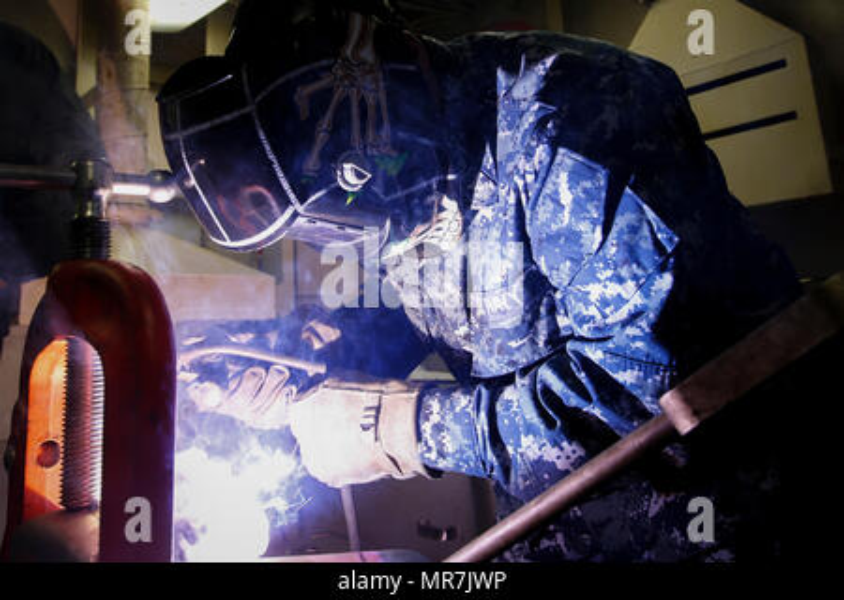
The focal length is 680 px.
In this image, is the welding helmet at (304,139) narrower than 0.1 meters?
No.
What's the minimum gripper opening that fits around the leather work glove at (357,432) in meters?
Approx. 0.135 meters.
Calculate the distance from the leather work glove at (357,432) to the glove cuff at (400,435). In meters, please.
Approx. 0.050 meters.
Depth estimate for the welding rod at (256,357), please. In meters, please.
Approx. 0.846 meters.
